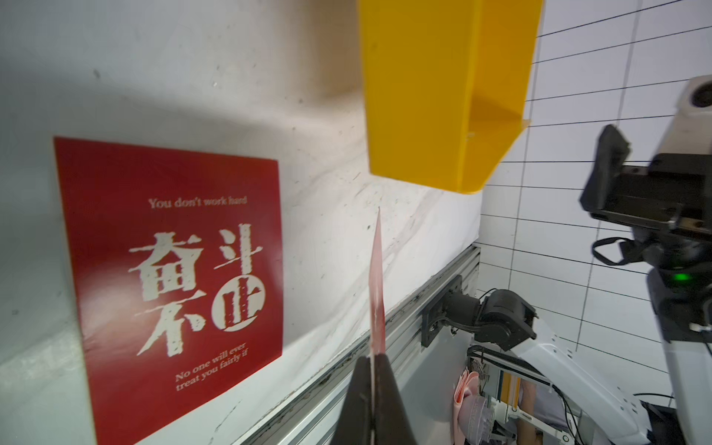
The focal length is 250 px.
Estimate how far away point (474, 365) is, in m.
0.827
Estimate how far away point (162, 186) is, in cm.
12.2
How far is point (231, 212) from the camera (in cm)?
15.0
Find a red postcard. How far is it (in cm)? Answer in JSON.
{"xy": [171, 217], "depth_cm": 12.6}
